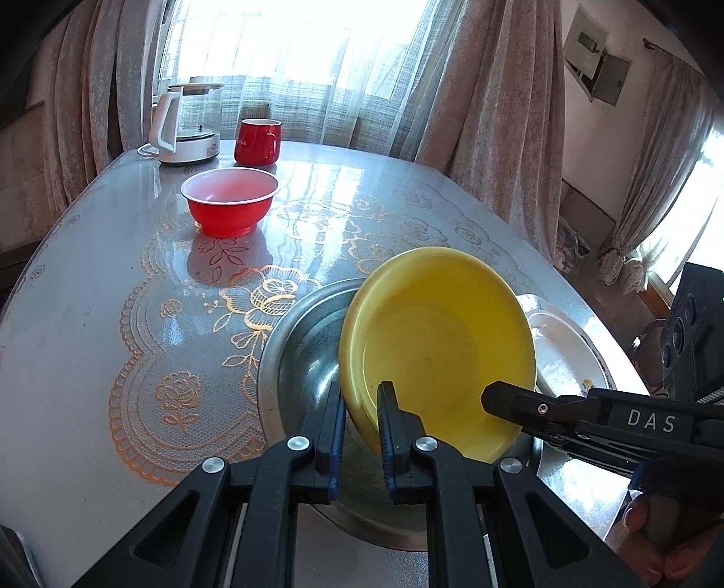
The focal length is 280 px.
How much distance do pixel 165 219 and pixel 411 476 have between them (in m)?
0.372

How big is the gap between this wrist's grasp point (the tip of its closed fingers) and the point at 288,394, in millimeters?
37

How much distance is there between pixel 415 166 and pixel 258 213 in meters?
0.709

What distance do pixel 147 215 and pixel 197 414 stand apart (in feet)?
0.946

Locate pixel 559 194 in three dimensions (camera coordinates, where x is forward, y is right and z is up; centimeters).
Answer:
(108.3, 105.2, 64.0)

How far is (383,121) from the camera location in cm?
91.8

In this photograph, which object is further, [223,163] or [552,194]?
[552,194]

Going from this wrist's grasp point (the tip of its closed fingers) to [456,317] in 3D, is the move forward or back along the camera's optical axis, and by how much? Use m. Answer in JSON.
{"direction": "forward", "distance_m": 0.038}

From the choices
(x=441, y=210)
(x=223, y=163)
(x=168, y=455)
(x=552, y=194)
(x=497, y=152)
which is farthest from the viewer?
(x=552, y=194)

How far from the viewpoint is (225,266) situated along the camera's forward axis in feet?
0.811

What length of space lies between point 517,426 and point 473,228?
0.478 m

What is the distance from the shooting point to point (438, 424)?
0.486 feet

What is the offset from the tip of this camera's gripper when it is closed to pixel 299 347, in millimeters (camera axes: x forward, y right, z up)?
(27, -34, 17)

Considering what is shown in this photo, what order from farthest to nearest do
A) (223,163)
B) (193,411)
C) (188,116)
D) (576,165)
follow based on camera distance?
(576,165)
(188,116)
(223,163)
(193,411)

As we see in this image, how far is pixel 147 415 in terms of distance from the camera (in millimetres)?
134

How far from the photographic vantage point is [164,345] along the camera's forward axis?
172mm

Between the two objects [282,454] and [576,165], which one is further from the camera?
[576,165]

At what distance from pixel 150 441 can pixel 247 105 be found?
3.428ft

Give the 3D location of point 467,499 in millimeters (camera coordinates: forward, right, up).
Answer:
(53, 26, -45)

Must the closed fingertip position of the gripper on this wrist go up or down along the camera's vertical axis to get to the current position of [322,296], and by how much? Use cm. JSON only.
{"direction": "up", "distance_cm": 4.7}

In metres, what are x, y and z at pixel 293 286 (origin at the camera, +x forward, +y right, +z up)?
(0.254, -0.061, 0.028)

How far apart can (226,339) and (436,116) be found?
1.060 meters

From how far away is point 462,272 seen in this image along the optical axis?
15.6 centimetres

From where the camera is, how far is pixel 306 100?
754 millimetres

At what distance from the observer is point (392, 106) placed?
2.886 ft

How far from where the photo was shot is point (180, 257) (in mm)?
238

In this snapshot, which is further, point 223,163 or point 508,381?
point 223,163
